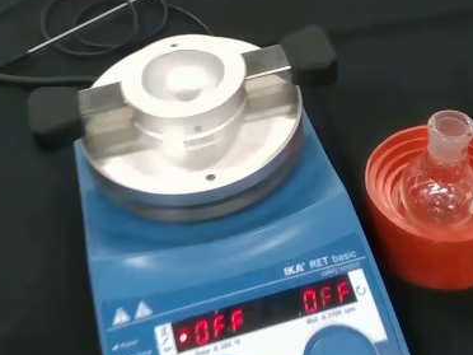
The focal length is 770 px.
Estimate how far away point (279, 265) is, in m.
0.44
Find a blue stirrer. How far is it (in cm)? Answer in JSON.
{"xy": [224, 276], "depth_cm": 43.8}
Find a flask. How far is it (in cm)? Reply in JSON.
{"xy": [443, 181], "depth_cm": 46.9}
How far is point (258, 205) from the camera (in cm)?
46.6
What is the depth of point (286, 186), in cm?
47.8
